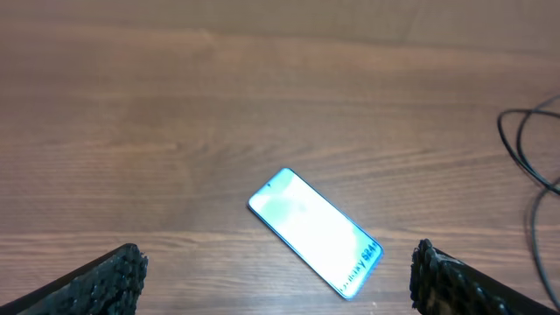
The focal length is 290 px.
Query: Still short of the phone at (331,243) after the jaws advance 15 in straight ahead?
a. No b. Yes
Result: a.
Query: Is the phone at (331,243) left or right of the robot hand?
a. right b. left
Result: a.
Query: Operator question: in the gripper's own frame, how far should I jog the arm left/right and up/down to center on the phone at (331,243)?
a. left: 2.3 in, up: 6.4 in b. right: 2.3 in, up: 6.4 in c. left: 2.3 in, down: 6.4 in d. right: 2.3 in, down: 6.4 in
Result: d.
